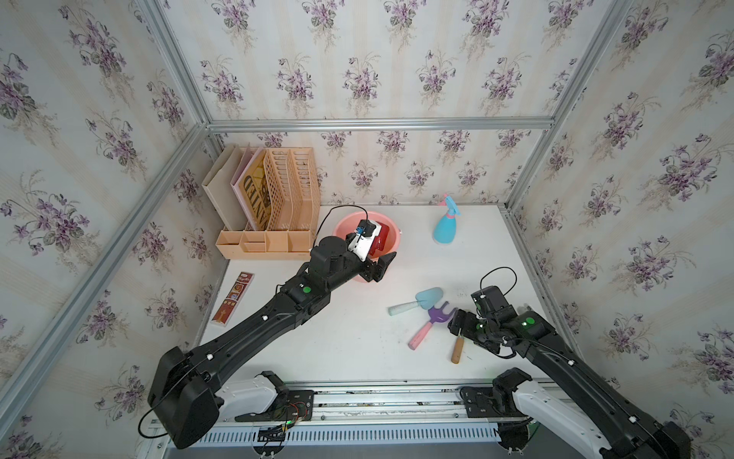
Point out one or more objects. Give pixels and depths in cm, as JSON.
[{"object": "blue pink spray bottle", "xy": [445, 233], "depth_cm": 110.0}, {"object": "purple rake pink handle", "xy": [435, 314], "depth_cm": 91.0}, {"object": "beige plastic file organizer", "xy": [295, 169], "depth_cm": 110.6}, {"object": "pink yellow magazine", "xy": [250, 183], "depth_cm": 94.4}, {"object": "red brown flat box", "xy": [239, 287], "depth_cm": 95.8}]
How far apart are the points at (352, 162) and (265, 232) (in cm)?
43.3
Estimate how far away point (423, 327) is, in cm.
88.0
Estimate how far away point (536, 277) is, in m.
1.033
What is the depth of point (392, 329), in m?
0.888
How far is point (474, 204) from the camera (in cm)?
127.3
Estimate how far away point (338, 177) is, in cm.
116.5
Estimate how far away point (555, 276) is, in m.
1.021
